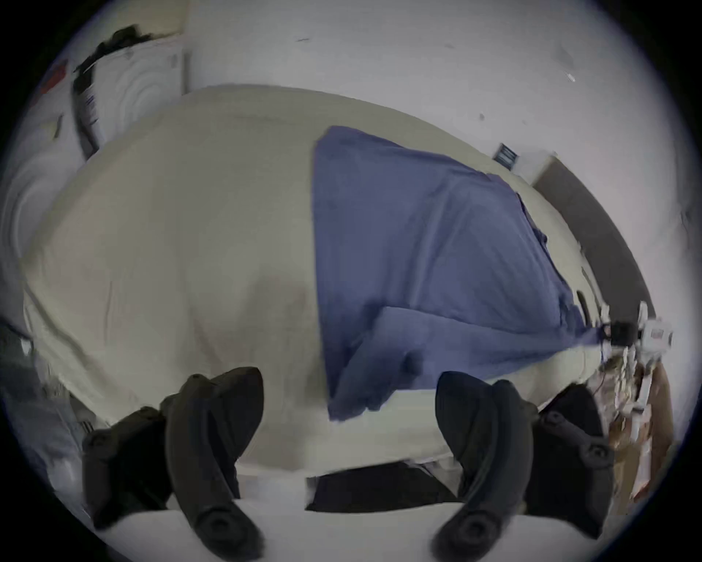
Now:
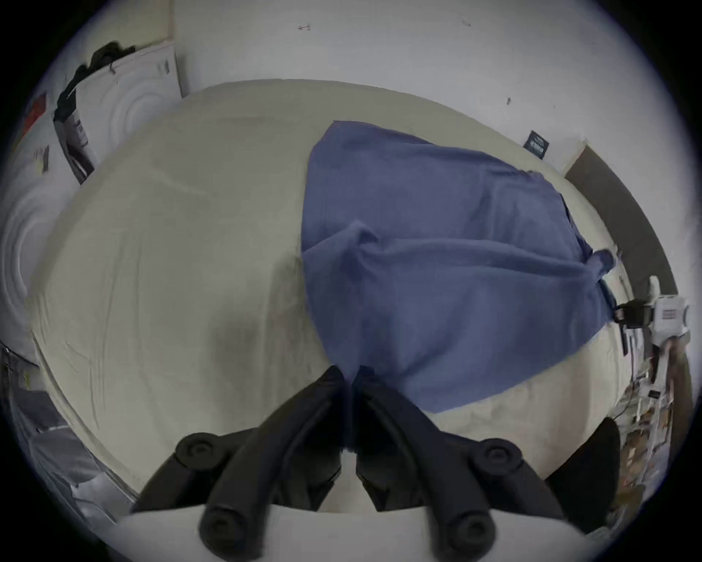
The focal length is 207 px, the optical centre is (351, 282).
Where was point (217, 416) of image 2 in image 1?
[256, 298]
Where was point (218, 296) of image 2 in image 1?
[262, 220]
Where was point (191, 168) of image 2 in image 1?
[223, 144]
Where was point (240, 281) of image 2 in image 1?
[279, 212]
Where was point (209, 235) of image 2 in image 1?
[251, 185]
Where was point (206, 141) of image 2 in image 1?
[231, 126]
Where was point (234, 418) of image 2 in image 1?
[271, 298]
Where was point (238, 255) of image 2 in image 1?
[276, 198]
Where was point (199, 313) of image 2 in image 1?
[246, 229]
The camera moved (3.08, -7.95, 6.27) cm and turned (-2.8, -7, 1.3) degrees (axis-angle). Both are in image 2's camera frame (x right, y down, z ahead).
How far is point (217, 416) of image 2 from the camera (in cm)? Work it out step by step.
Match in image 1: (256, 298)
Lens distortion: too large to triangulate
Depth ≈ 9.6 cm
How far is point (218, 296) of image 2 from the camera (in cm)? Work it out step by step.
Match in image 1: (262, 220)
Lens distortion: too large to triangulate
Depth ≈ 13.1 cm
